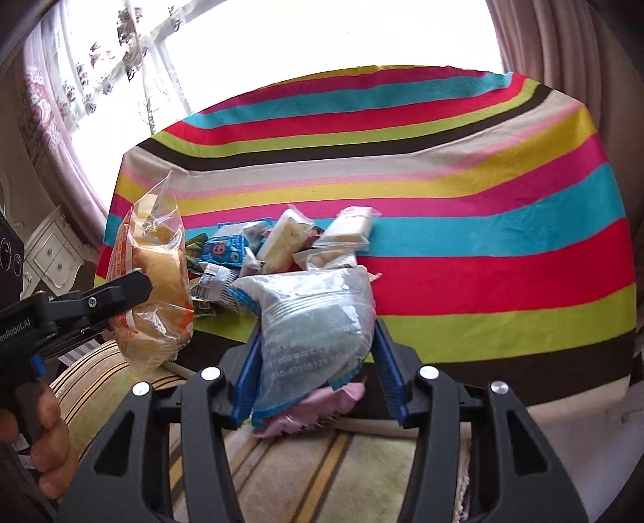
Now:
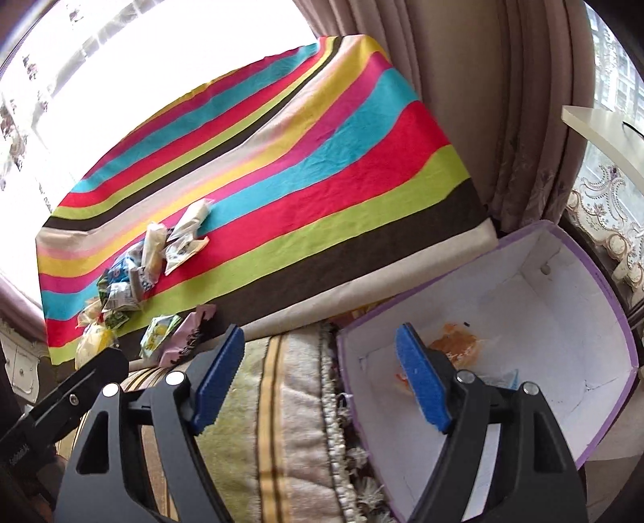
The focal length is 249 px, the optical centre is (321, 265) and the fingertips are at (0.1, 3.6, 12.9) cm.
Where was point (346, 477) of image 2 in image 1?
out of view
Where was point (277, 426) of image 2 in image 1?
out of view
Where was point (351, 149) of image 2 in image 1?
[550, 234]
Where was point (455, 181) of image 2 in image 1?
[625, 326]
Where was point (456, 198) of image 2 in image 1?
[619, 344]
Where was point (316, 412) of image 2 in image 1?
out of view
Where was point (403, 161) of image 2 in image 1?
[594, 278]
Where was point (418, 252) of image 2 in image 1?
[581, 393]
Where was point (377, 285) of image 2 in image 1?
[543, 418]
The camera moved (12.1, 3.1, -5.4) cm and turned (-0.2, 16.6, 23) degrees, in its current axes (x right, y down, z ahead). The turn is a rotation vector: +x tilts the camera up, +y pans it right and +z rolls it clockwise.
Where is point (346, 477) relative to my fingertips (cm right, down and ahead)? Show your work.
Same point in image 1: out of view, so can't triangulate
Estimated depth ≈ 11.3 cm
Right of the camera ≈ 1.6 cm
Down from the camera ≈ 13.4 cm
From the fingertips = (right, down, depth) − fingertips = (1.6, 13.4, 11.3) − (0.1, 3.6, 12.9) = (1.5, 9.8, -1.6) cm
Between the fingers? no
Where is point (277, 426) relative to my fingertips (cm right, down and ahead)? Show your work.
Same point in image 1: out of view, so can't triangulate
Estimated depth ≈ 13.1 cm
Right of the camera ≈ -2.8 cm
Down from the camera ≈ 10.2 cm
From the fingertips = (right, down, depth) − fingertips = (-2.8, 10.2, 13.1) − (0.1, 3.6, 12.9) = (-2.9, 6.6, 0.2) cm
Between the fingers? no
